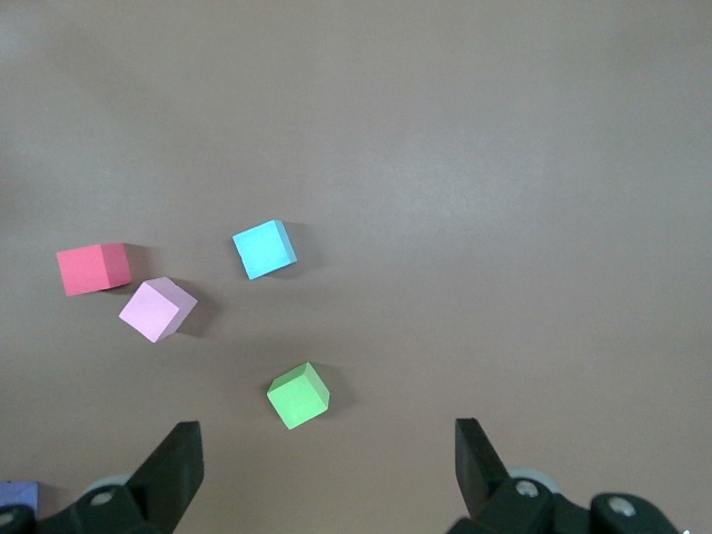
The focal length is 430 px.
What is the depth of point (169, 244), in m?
0.617
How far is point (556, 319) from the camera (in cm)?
62.3
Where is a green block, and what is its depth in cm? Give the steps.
Pixel: (298, 395)
Edge pixels: (274, 410), (322, 382)
Size in pixels = √((322 - 274)² + (410 - 382)²) = 56 px
Actual size ≈ 7.5 cm
Distance from the camera = focal length · actual size / size in pixels = 430 · 7.5 / 56 = 57.6 cm
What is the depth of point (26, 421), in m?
0.641
